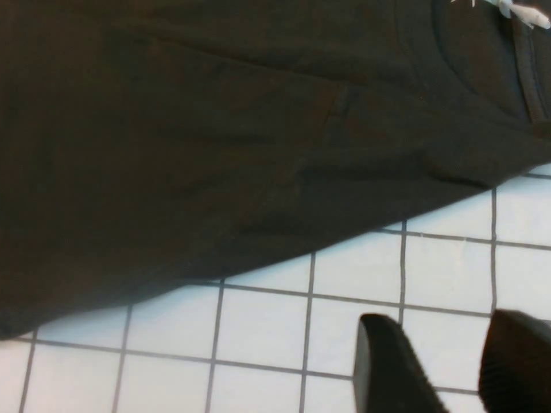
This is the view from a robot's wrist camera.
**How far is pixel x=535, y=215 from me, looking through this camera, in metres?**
0.301

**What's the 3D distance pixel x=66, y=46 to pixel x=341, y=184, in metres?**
0.185

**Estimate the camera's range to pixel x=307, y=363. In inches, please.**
11.1

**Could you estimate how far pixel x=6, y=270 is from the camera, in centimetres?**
28.1

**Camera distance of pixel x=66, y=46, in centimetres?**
31.2

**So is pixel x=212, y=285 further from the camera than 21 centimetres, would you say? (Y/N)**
Y

